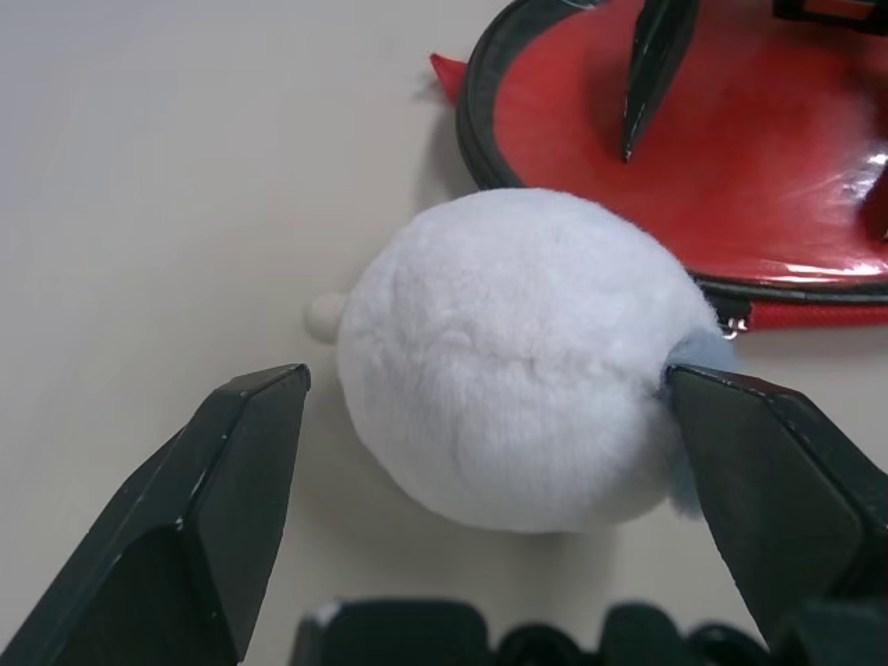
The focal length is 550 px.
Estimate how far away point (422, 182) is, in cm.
21.1
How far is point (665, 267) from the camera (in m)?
0.10
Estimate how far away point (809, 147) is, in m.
0.18
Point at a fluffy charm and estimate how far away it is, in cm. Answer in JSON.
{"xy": [514, 332], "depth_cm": 9.0}
